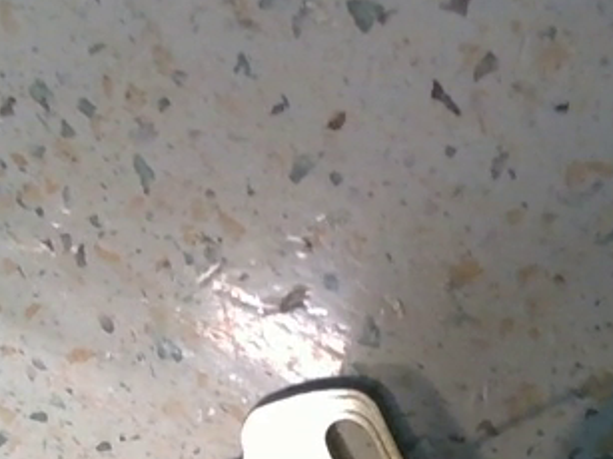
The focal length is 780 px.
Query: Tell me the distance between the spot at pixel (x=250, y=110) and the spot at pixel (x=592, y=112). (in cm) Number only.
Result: 3.7
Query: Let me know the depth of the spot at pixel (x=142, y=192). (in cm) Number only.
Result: 9.6
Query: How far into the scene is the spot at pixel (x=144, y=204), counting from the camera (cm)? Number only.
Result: 9.7
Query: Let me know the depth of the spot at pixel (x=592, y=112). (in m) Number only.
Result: 0.077
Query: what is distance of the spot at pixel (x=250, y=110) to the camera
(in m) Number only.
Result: 0.089
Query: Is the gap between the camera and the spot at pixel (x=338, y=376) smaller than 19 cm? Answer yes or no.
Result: Yes.
